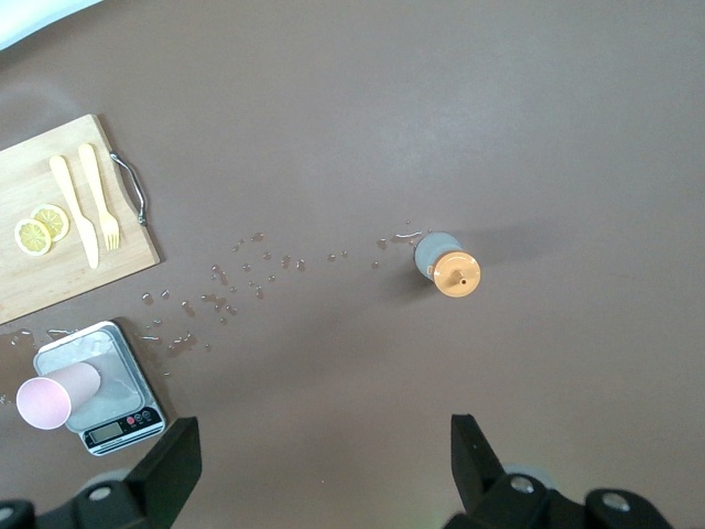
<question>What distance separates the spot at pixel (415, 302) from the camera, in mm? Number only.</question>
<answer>655</answer>
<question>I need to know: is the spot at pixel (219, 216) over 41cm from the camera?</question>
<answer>yes</answer>
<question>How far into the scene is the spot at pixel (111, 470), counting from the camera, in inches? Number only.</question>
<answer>28.8</answer>
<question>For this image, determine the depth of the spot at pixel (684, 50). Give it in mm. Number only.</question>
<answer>577</answer>
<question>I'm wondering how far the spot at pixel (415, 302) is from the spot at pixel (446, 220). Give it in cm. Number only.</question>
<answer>13.2</answer>
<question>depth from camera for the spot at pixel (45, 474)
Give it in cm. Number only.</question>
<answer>74.0</answer>
